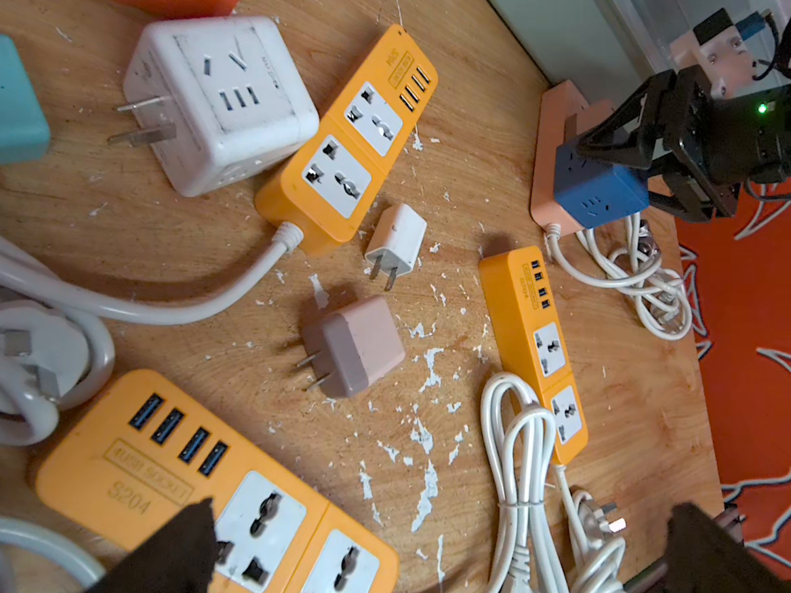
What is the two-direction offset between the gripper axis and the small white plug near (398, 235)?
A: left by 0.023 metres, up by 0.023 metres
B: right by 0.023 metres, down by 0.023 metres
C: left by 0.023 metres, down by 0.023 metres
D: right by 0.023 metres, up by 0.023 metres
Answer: C
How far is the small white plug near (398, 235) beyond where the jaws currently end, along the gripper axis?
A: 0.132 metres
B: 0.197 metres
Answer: B
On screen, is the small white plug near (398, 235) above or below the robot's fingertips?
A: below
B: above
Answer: B
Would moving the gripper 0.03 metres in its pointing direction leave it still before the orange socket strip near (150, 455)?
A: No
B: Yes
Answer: B
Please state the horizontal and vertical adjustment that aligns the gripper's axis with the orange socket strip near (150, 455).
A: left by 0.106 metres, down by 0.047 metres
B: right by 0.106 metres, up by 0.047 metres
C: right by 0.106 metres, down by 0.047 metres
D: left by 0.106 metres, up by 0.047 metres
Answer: A
